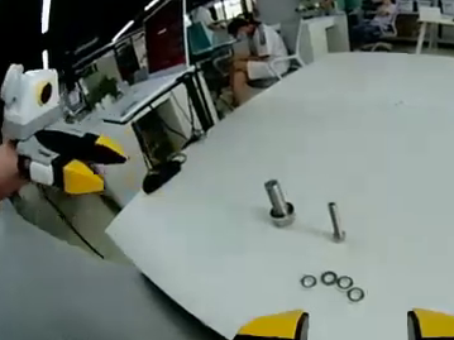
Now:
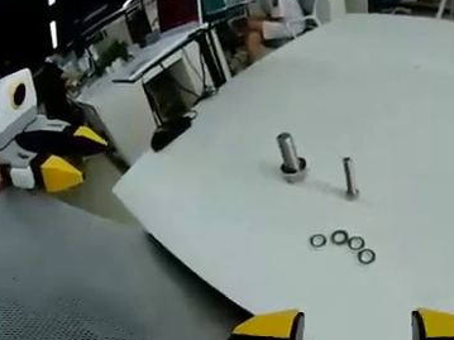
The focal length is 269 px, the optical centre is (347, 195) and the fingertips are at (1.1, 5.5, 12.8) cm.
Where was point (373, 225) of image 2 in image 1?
[361, 265]
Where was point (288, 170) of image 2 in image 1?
[277, 214]
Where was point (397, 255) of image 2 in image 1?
[386, 290]
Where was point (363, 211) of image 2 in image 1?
[350, 252]
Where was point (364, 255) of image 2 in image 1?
[353, 294]
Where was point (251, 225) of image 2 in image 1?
[242, 268]
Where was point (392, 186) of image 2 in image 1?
[377, 226]
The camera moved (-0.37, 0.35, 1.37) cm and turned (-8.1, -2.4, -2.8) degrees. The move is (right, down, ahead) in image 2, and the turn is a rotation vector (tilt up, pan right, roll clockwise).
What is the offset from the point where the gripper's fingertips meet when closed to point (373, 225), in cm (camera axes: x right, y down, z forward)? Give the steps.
Match in image 1: (361, 265)
Lens distortion: small
Corrected for the turn = (361, 265) rotated by (8.1, 2.4, 2.8) degrees = (369, 227)
Shift in x = 369 - 373 = -4 px, too small to triangulate
Estimated depth: about 30.2 cm
Right of the camera = (x - centre x) * depth / focal length = (373 - 347) * 30.2 / 269 = 2.9 cm
Down from the camera = (y - centre y) * depth / focal length = (225 - 195) * 30.2 / 269 = 3.4 cm
From the fingertips = (right, down, depth) - fingertips = (2.9, 3.4, 30.2) - (1.1, 5.5, 12.8) = (1.8, -2.1, 17.4) cm
Between the fingers? no
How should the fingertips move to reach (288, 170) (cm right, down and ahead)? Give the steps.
Match in image 1: (277, 214)
Lens distortion: small
Corrected for the turn = (277, 214) rotated by (8.1, 2.4, 2.8) degrees = (289, 173)
Shift in y = 173 - 170 = 3 px, too small to triangulate
Estimated depth: about 35.2 cm
Right of the camera: about -7.8 cm
Down from the camera: about -3.4 cm
From the fingertips = (right, down, depth) - fingertips = (-7.8, -3.4, 35.2) - (1.1, 5.5, 12.8) = (-8.9, -8.9, 22.4) cm
Between the fingers? no
